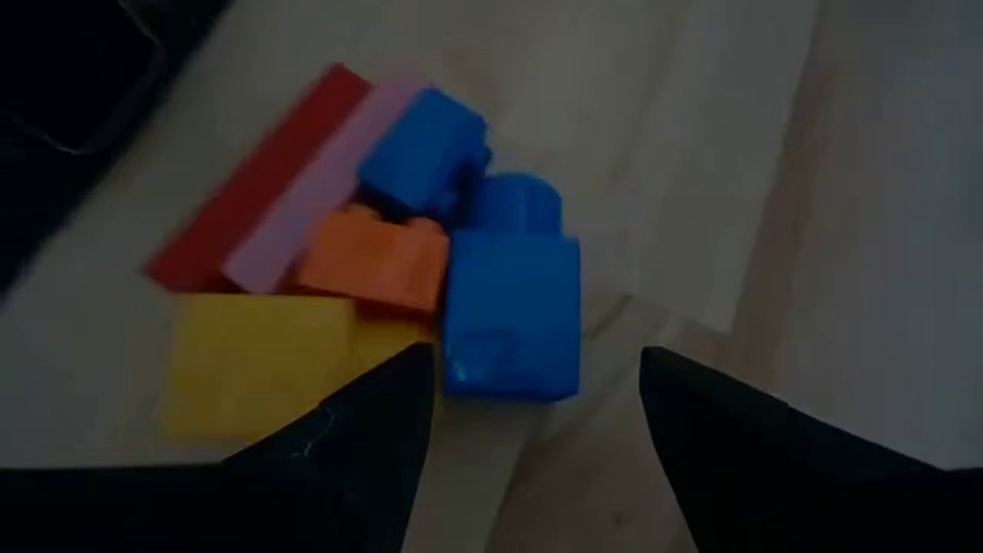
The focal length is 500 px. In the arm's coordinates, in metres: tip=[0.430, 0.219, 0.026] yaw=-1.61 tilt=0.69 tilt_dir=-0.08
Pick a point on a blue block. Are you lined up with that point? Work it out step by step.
Blue block: at (512, 312)
Spot straight below the gripper: (543, 363)
Offset right in the picture ≈ -0.007 m
Offset up in the picture ≈ 0.011 m
Picture right, in the arm's axes = (cos(yaw), sin(yaw)) = (cos(-1.61), sin(-1.61)) = (-0.039, -0.999)
Picture up, in the arm's axes = (-sin(yaw), cos(yaw)) = (0.999, -0.039)
Move = offset right · picture right + offset up · picture up = -0.007 · (-0.039, -0.999) + 0.011 · (0.999, -0.039) = (0.011, 0.007) m
Goal = tip + move = (0.430, 0.219) + (0.011, 0.007) = (0.441, 0.226) m
Length of the move = √(0.011² + 0.007²) = 0.013 m
Lined up (within 0.02 m)? 0.013 < 0.02, so yes
